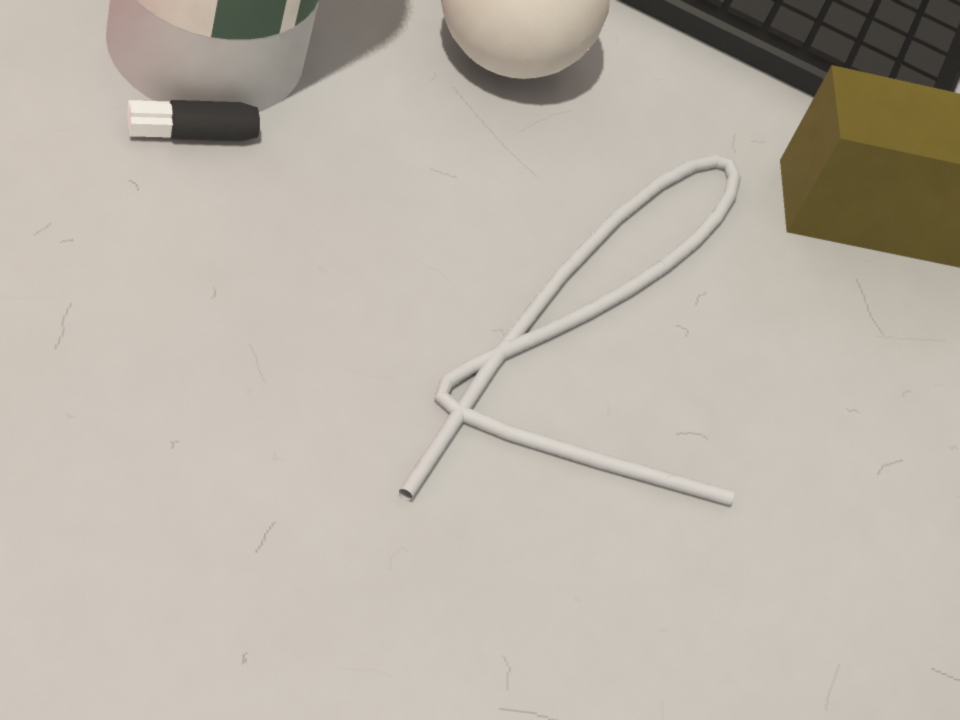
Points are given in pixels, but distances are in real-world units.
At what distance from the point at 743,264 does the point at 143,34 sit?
24.1 centimetres

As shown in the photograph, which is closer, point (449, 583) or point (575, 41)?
point (449, 583)

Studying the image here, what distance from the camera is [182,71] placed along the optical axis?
2.177 feet

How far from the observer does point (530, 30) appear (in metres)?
0.691

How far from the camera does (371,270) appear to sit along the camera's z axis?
656 millimetres

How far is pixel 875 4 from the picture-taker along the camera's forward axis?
0.802 m

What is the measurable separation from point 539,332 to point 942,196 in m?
0.173

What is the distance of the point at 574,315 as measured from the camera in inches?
25.97

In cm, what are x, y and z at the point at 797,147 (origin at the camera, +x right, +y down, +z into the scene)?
(12.6, -8.4, 72.7)

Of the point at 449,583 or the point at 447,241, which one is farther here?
the point at 447,241

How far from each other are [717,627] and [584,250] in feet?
0.514

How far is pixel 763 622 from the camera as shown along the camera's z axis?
60.5 cm

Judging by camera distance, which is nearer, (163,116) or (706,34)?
(163,116)

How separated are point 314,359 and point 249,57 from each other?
4.65 inches

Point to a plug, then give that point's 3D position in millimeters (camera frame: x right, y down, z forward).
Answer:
(193, 120), at (-104, -87, 662)

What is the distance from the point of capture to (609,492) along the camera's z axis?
62.2cm

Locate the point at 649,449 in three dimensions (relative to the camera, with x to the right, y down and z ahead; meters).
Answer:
(0.059, 0.031, 0.638)

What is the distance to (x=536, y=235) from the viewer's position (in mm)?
686
